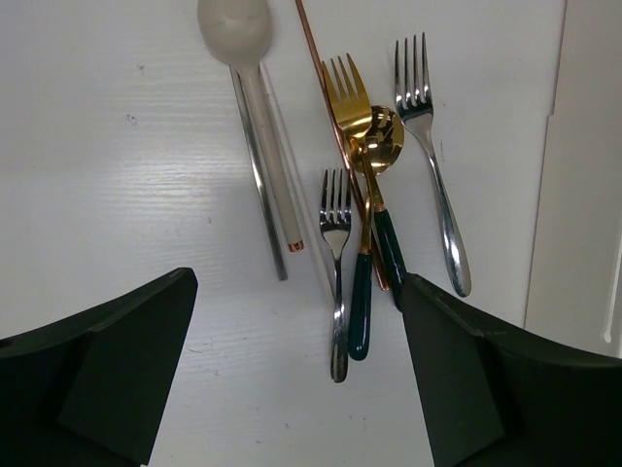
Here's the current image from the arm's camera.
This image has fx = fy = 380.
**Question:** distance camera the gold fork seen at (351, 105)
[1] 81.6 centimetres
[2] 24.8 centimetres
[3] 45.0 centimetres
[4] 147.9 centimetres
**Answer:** 2

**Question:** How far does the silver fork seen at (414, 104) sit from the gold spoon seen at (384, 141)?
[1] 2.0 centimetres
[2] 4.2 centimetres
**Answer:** 2

